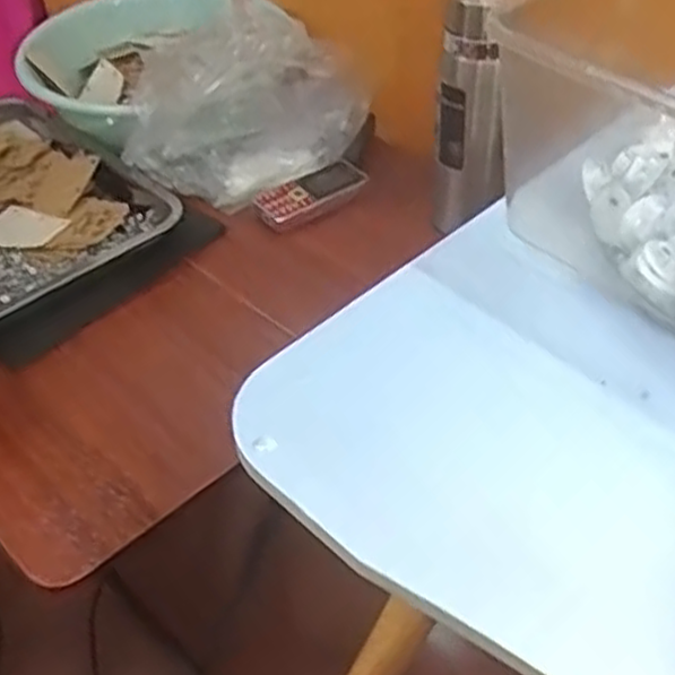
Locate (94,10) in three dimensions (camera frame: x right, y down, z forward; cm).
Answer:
(-29.1, -39.2, 103.7)

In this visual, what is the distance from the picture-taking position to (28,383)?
768 millimetres

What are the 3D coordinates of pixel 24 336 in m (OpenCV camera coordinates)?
(-0.273, -0.001, 0.746)

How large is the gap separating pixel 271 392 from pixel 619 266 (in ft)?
0.71

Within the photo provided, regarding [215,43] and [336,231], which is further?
[336,231]

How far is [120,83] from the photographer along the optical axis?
1.02 metres

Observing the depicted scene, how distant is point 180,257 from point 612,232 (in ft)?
1.48

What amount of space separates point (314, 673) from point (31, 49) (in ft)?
2.62

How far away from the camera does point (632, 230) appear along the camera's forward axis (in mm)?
498

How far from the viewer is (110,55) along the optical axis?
3.288 feet

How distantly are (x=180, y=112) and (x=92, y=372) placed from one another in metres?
0.28

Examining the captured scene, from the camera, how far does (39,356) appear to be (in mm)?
761

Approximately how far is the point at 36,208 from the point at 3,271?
0.11 m

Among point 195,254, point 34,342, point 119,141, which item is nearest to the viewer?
point 34,342

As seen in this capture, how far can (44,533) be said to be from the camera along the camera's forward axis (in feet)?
1.95

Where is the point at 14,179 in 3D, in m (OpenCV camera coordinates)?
(-0.351, -0.172, 0.935)

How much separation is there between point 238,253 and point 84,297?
6.71 inches

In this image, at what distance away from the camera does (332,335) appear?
47.4 cm

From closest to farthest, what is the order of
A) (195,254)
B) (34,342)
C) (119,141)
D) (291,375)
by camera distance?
(291,375) < (34,342) < (195,254) < (119,141)

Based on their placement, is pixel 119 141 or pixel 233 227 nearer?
pixel 233 227

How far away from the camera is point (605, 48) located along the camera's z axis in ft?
2.11

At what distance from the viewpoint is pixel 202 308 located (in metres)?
0.82

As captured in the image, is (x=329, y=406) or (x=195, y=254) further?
(x=195, y=254)
